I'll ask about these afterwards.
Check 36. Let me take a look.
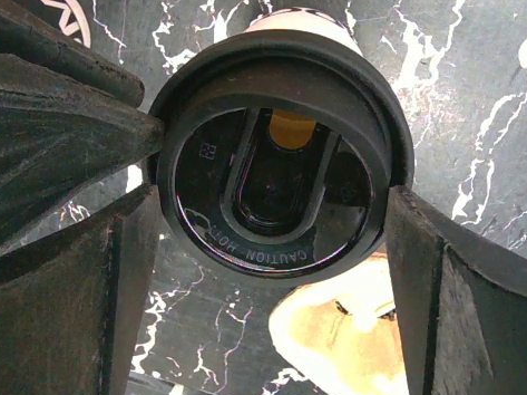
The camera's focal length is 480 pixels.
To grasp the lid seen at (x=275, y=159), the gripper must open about 7.9 cm.
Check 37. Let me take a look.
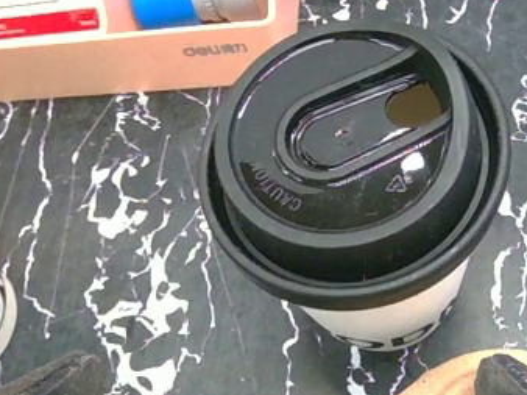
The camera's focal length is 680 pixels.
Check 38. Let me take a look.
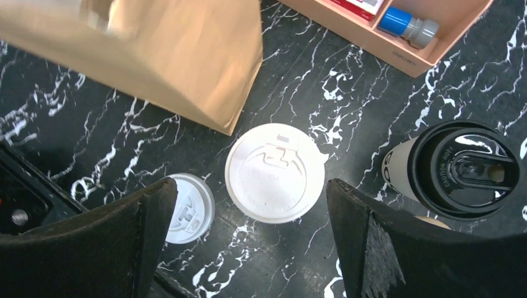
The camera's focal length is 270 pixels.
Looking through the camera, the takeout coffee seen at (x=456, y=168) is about 22.2 cm away.
